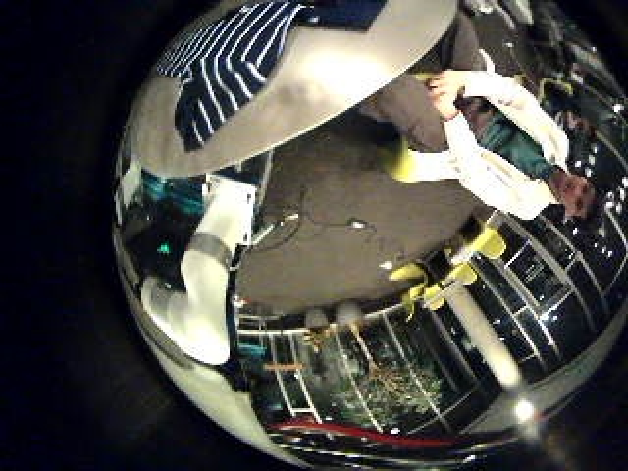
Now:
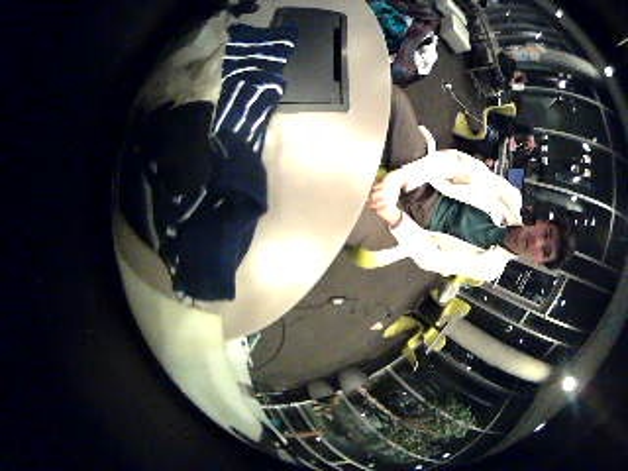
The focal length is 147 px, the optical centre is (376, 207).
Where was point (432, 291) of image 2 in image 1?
[446, 249]
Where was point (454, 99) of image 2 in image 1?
[513, 58]
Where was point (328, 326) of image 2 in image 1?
[342, 250]
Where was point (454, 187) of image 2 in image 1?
[509, 108]
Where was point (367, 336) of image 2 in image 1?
[375, 273]
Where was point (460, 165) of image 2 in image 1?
[516, 92]
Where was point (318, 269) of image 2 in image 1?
[376, 79]
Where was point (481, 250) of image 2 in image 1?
[528, 178]
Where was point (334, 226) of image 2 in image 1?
[402, 45]
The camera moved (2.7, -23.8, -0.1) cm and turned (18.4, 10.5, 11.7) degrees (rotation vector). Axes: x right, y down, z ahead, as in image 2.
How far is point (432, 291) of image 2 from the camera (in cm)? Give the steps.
Same point in image 1: (446, 249)
Lens distortion: too large to triangulate
Depth by eye ≈ 256.0 cm
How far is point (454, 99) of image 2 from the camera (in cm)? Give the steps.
Same point in image 1: (513, 58)
Lens distortion: too large to triangulate
Depth by eye ≈ 161.4 cm
